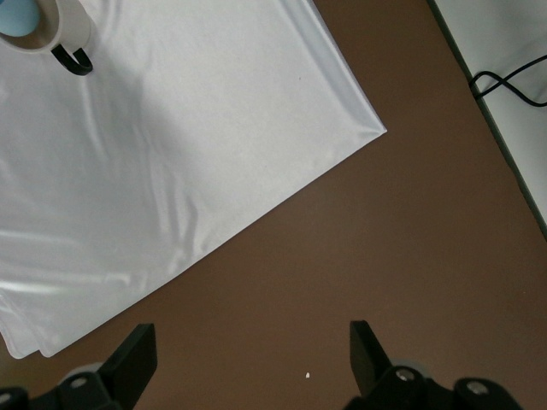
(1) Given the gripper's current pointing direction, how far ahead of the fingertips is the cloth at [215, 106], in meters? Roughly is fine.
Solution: Around 0.38 m to go.
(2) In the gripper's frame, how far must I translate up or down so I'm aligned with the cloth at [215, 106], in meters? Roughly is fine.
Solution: It's 0.17 m up.
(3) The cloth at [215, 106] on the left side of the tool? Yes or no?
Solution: yes
